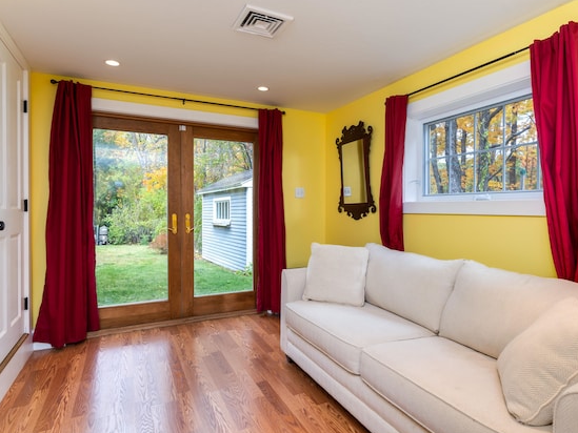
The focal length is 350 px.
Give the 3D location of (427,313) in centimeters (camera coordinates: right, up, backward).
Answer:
(85, -60, -208)

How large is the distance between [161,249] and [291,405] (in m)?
2.14

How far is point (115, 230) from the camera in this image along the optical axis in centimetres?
341

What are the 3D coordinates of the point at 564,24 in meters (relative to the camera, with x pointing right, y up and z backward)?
(1.54, 1.07, -1.86)

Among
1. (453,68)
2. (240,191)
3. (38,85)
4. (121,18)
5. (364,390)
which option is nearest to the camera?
(364,390)

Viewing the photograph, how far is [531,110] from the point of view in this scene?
221 cm

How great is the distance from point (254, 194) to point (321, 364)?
7.39 ft

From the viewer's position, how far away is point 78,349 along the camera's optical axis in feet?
9.83

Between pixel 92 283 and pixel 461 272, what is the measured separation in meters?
3.04

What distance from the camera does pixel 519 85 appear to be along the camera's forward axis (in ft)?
7.11

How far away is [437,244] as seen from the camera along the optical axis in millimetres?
2728

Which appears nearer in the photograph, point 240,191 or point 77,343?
point 77,343

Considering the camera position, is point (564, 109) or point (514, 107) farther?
point (514, 107)

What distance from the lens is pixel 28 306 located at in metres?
2.95

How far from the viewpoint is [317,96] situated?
11.7 ft

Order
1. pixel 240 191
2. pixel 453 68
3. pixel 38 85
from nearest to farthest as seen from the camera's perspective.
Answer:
1. pixel 453 68
2. pixel 38 85
3. pixel 240 191

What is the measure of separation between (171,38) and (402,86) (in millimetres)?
1927

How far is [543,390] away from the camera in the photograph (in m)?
1.16

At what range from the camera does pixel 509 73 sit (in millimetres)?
2170

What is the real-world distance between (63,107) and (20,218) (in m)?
0.99

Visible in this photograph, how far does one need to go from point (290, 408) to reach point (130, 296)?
7.05 feet

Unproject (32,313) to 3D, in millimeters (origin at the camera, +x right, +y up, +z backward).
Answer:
(-2174, -826, -3032)

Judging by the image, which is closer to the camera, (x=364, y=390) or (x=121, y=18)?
(x=364, y=390)
